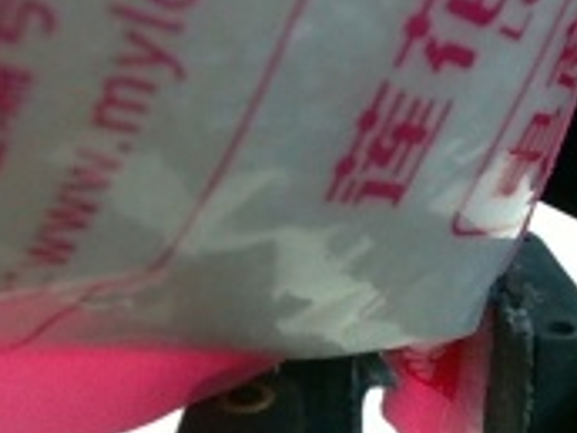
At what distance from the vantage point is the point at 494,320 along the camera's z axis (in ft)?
0.27

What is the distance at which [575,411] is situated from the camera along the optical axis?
75mm

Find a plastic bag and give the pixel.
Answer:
[112, 78]

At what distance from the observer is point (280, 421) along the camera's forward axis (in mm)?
69

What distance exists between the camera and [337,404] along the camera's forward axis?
7.9cm

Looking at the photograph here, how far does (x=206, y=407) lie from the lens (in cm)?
7.2

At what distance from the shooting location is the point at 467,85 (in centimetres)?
5.6
